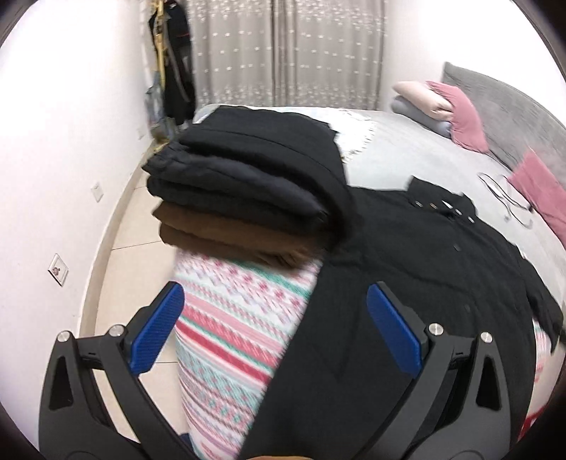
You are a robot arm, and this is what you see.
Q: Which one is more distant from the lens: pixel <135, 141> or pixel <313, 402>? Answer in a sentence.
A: Pixel <135, 141> is deeper.
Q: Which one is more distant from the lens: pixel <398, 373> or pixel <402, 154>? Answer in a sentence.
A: Pixel <402, 154> is deeper.
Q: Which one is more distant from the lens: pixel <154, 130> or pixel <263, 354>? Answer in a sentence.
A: Pixel <154, 130> is deeper.
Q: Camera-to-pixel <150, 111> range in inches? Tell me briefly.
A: Close to 66.5 in.
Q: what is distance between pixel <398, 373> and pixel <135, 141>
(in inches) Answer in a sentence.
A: It's about 75.3 in.
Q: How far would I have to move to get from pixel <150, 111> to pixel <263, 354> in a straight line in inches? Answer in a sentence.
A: It comes to 88.8 in.
